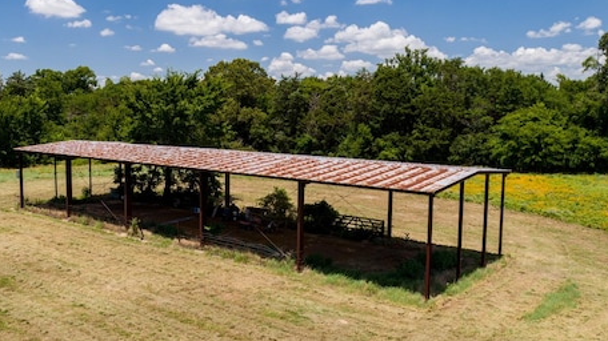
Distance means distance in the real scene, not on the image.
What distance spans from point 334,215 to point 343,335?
8635 mm

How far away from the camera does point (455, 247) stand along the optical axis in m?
17.6

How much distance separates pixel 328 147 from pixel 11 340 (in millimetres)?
38384

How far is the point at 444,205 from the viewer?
26.9 meters

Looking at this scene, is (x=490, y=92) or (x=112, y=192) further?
(x=490, y=92)

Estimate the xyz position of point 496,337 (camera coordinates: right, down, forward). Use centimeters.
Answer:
(361, 315, 1026)

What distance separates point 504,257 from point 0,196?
2307cm

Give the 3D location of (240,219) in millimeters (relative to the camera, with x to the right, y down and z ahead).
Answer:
(-2431, 1857, 19992)

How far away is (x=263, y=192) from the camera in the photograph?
97.6 ft

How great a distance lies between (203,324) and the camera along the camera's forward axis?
10330mm

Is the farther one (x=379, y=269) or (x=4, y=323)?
(x=379, y=269)

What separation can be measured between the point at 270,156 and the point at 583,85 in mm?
44747

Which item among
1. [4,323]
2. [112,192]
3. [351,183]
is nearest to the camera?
[4,323]

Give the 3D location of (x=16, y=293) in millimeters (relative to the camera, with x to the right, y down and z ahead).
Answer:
(-6571, 2824, 11607)

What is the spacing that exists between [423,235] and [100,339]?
12943 millimetres

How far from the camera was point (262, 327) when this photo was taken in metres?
10.3

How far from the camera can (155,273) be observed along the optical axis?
44.6 feet

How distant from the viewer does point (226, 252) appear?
15583 millimetres

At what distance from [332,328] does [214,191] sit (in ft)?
47.5

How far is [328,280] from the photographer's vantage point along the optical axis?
43.8 ft

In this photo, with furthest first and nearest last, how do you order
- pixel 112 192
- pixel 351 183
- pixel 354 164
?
pixel 112 192 → pixel 354 164 → pixel 351 183

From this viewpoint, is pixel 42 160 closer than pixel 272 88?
Yes

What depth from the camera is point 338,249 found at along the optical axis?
54.1 ft
